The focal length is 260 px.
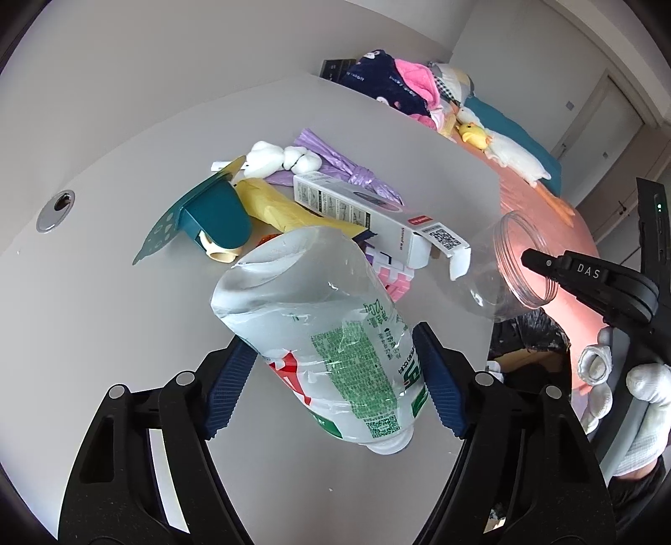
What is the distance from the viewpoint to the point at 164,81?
224mm

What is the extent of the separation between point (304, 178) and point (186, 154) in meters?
0.155

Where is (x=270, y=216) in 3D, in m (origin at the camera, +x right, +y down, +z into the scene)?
(-0.045, -0.034, 0.169)

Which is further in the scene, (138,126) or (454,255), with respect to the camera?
(138,126)

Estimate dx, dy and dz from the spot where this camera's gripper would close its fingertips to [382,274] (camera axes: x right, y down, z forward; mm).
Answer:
(31, -30, 44)

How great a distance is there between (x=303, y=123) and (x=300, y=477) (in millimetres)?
403

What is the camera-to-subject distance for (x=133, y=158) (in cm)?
22.0

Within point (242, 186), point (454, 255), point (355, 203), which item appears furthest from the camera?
point (242, 186)

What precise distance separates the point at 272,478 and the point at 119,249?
213 millimetres

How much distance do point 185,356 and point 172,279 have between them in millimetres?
61

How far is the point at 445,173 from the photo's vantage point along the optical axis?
14.43 inches

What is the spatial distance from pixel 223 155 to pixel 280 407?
26.0 cm

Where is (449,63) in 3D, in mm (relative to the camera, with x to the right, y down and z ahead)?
(1211, -2199, 1955)

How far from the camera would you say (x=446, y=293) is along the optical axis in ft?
0.765

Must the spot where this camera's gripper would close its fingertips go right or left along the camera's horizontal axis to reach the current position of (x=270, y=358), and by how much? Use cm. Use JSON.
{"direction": "left", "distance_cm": 2.5}

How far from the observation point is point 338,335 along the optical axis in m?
0.088

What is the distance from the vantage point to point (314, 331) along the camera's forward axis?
88mm

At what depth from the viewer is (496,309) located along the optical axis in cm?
21.6

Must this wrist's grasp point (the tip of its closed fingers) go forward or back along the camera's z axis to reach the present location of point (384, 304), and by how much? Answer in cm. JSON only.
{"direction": "back", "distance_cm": 3.5}

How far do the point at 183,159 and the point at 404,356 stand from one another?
0.959ft

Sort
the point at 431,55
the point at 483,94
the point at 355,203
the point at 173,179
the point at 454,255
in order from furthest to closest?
the point at 483,94 > the point at 431,55 > the point at 173,179 > the point at 355,203 > the point at 454,255

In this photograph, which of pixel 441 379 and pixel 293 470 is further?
pixel 293 470

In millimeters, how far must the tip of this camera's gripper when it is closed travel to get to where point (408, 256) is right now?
58

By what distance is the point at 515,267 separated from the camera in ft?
0.615

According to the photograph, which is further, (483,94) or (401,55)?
(483,94)

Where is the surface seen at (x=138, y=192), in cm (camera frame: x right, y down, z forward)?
(-20.2, -7.6, 19.9)

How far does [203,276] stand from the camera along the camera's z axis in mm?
178
